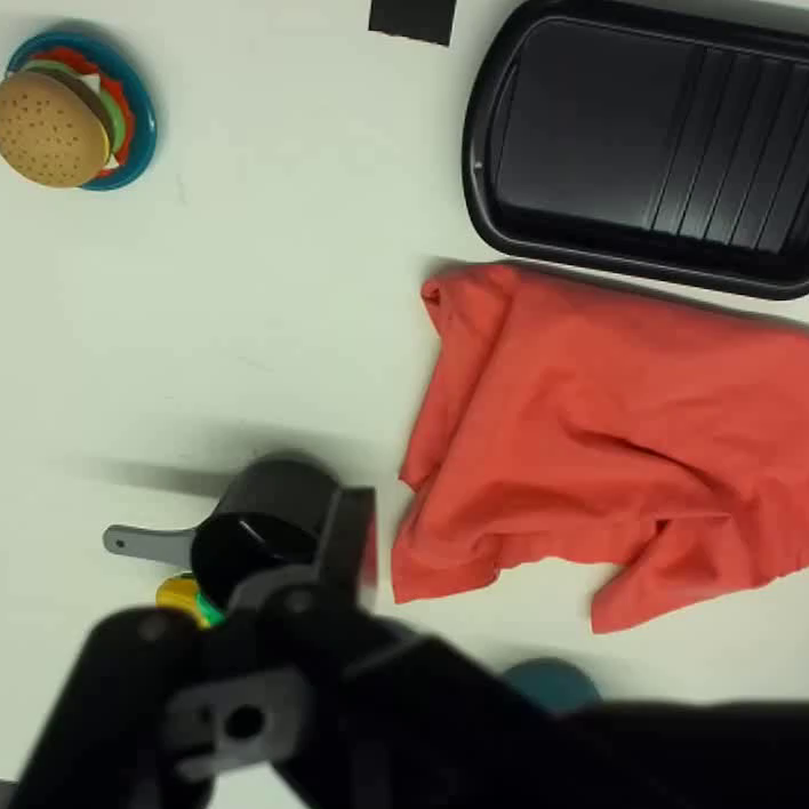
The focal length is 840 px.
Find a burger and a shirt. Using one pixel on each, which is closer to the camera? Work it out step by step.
Burger: pixel (46, 129), depth ≈ 47.5 cm
Shirt: pixel (634, 423), depth ≈ 61.3 cm
Compare the depths: 47.5 < 61.3
Answer: burger
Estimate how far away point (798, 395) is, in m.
0.593
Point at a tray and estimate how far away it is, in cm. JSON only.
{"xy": [584, 137], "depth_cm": 52.1}
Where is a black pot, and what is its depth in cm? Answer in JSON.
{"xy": [287, 488], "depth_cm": 63.4}
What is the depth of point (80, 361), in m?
0.646
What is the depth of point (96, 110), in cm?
48.4
